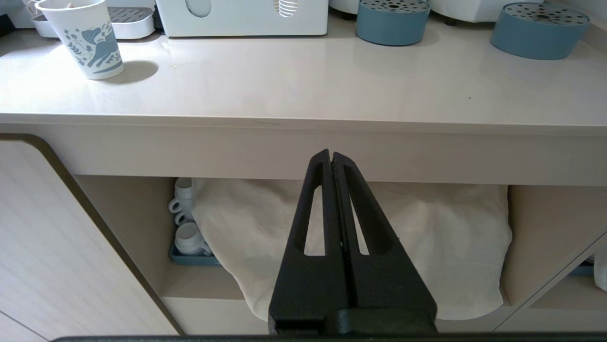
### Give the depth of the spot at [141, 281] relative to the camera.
Close to 0.626m.

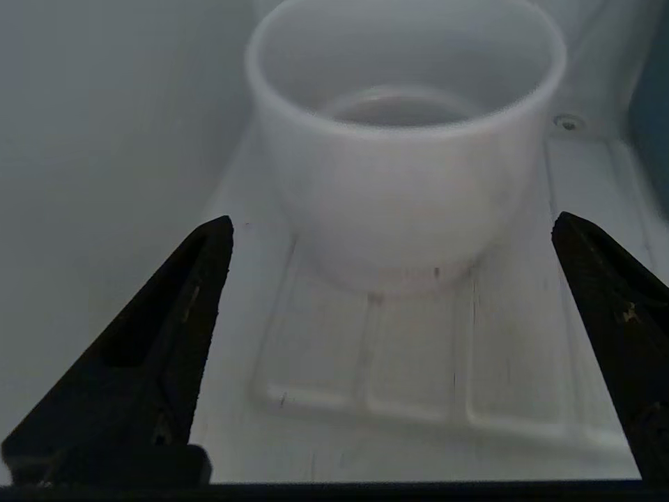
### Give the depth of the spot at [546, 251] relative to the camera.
Close to 0.161m.

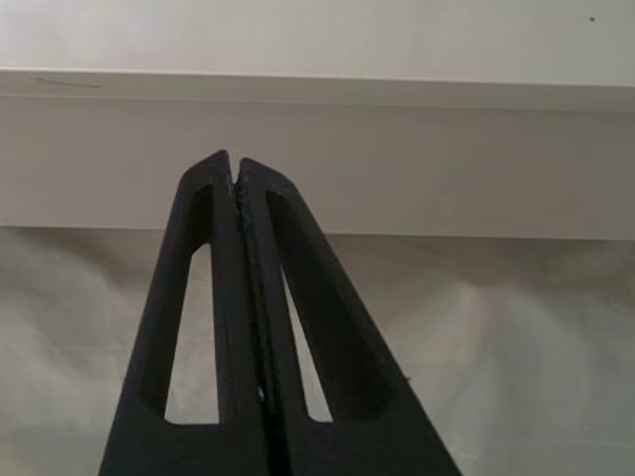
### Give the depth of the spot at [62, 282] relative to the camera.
Close to 0.644m.

